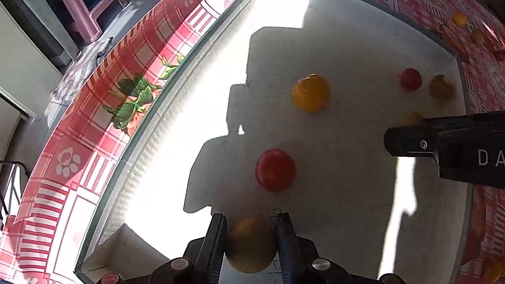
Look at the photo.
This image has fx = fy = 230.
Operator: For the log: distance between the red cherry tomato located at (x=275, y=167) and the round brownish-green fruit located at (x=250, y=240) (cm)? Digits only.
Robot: 4.0
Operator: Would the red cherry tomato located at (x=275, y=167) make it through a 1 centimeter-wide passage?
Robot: No.
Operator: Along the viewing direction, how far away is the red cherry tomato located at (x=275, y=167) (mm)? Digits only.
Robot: 121
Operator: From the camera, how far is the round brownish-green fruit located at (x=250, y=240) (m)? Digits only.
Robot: 0.105
